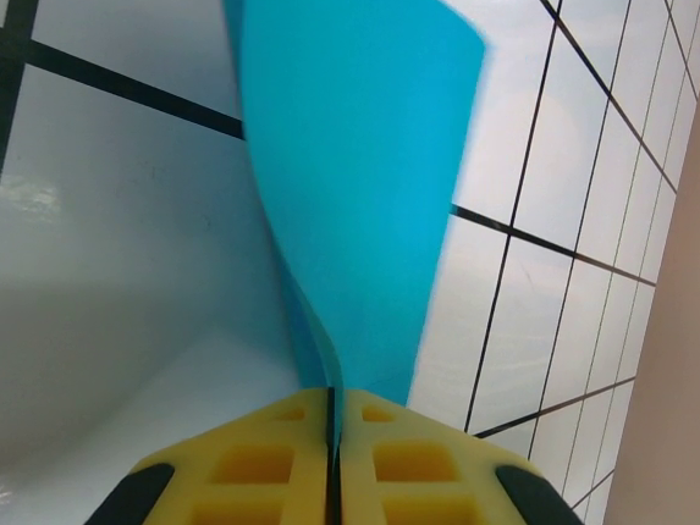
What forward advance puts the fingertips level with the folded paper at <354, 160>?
6.5 cm

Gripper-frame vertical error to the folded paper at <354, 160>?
up by 3.0 cm

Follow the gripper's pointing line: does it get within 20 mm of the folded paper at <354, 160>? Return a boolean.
false

